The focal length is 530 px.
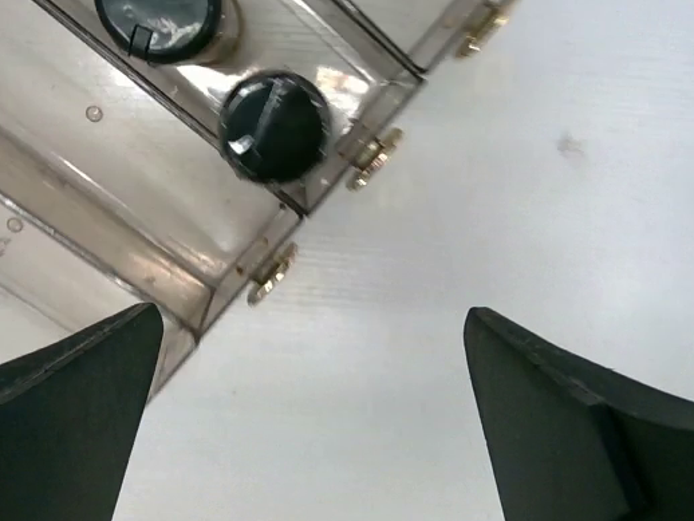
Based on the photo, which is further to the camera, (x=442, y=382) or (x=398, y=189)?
(x=442, y=382)

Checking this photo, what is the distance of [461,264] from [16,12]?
274mm

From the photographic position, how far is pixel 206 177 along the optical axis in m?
0.287

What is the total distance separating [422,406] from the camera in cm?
34.7

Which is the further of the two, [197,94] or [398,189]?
[398,189]

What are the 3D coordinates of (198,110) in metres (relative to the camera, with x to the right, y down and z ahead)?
(-0.079, -0.080, 0.276)

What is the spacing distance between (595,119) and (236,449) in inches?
11.82

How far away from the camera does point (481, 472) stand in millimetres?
368

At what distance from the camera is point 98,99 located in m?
0.270

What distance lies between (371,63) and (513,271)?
5.90 inches

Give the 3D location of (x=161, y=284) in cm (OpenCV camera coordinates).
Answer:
(-10.9, 1.4, 30.3)

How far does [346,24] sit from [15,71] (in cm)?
17.3

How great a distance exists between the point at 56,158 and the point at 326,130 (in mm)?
177

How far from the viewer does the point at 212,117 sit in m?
0.278

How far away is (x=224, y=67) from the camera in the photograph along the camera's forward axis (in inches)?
10.67

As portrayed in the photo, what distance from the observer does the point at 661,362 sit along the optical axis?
1.162 ft

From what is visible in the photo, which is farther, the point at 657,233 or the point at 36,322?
the point at 657,233

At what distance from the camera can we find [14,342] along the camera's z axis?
0.970ft

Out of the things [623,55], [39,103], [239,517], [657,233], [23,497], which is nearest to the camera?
[23,497]

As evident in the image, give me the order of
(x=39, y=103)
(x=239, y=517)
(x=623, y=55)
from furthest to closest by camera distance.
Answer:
(x=239, y=517) > (x=623, y=55) > (x=39, y=103)

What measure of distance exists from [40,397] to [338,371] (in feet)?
0.833

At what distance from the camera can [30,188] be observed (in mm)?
251

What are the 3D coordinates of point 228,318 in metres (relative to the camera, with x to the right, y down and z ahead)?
(-0.072, 0.035, 0.315)
